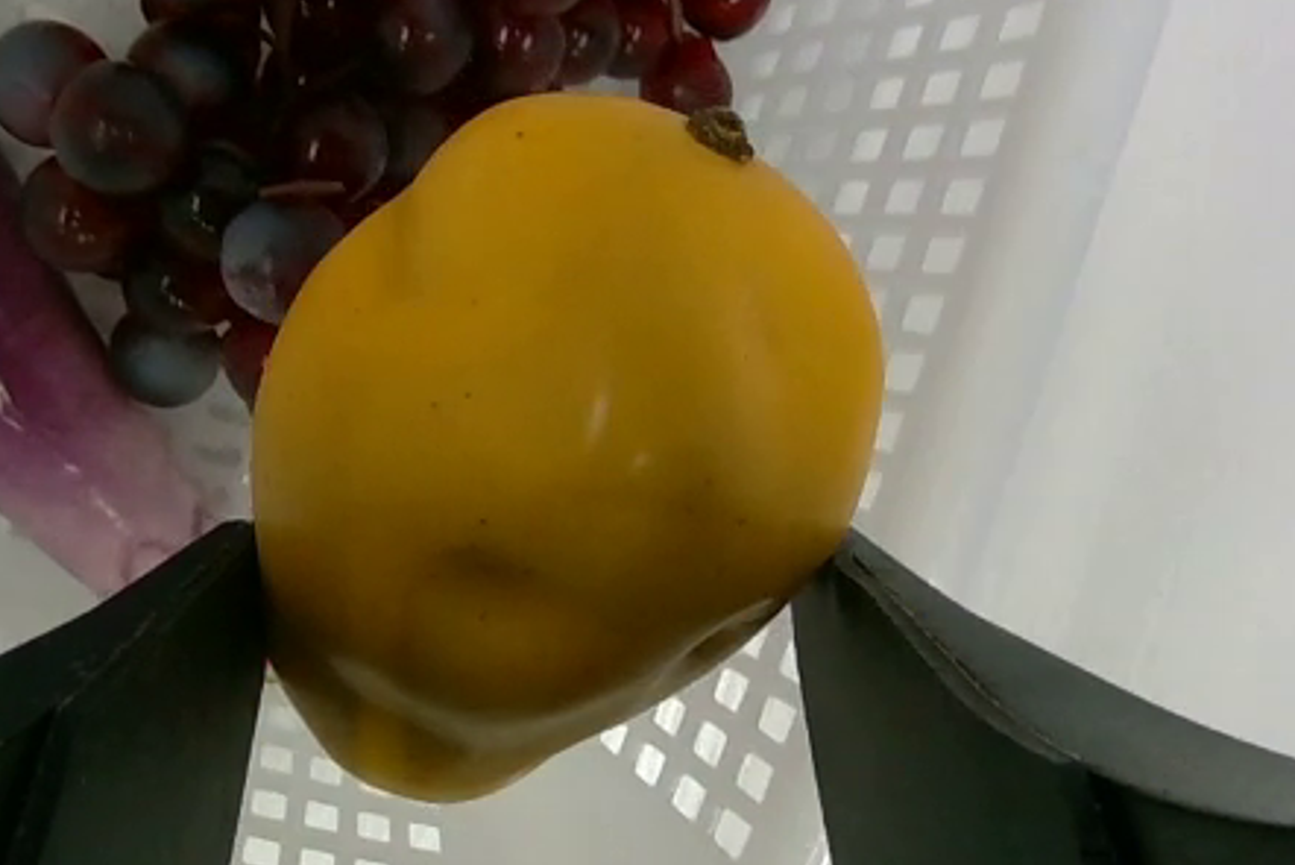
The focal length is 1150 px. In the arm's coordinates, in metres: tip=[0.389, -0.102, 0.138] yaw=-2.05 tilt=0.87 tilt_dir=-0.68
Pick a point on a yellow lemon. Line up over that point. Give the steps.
Yellow lemon: at (566, 406)
Going straight down, the gripper lands at: (529, 550)
Offset right in the picture ≈ -0.007 m (measured in the arm's xy plane; from this camera angle, the point appears right of the landing spot)
Offset up in the picture ≈ 0.020 m
Picture right, in the arm's axes = (cos(yaw), sin(yaw)) = (cos(-2.05), sin(-2.05)) = (-0.461, -0.887)
Picture up, in the arm's axes = (-sin(yaw), cos(yaw)) = (0.887, -0.461)
Move = offset right × picture right + offset up × picture up = -0.007 × (-0.461, -0.887) + 0.020 × (0.887, -0.461) = (0.021, -0.003) m
New position = tip + move = (0.389, -0.102) + (0.021, -0.003) = (0.410, -0.105) m
Distance to move = √(0.021² + (-0.003)²) = 0.021 m
Lined up before moving (within 0.02 m)? 0.021 ≥ 0.02, so no
